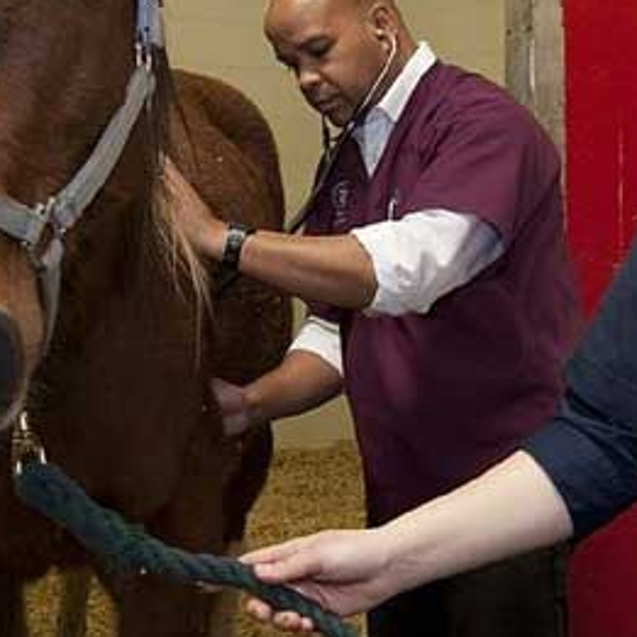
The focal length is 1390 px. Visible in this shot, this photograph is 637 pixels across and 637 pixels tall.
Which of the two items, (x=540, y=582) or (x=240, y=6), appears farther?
(x=240, y=6)

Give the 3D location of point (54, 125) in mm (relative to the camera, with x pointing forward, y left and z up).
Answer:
(1293, 245, 180)

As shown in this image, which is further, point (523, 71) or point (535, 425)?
point (523, 71)

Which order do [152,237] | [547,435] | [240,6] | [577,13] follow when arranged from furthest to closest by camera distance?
[240,6]
[577,13]
[152,237]
[547,435]

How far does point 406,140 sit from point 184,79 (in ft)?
4.20

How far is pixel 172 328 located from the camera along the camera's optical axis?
6.03 ft

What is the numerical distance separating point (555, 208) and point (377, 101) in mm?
312

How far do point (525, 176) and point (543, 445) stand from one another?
2.54 feet

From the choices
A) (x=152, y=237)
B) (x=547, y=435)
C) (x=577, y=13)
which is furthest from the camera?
(x=577, y=13)

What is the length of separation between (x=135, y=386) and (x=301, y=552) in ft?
2.17

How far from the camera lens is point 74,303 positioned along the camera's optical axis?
163 cm

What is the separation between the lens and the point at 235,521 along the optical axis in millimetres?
2835

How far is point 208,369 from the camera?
6.77ft

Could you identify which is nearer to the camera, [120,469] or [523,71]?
[120,469]

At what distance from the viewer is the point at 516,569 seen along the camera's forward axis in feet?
6.34

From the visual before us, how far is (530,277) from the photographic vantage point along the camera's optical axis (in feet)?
6.57

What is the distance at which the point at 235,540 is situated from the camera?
9.74 feet

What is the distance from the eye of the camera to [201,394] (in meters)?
1.95

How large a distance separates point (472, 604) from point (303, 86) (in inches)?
31.6

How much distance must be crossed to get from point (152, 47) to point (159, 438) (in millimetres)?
545

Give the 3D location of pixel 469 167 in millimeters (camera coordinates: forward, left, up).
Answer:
(1885, -207, 207)

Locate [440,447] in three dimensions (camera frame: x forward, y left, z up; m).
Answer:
(1.98, -0.17, -0.18)

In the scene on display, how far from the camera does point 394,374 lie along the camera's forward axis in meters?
1.99
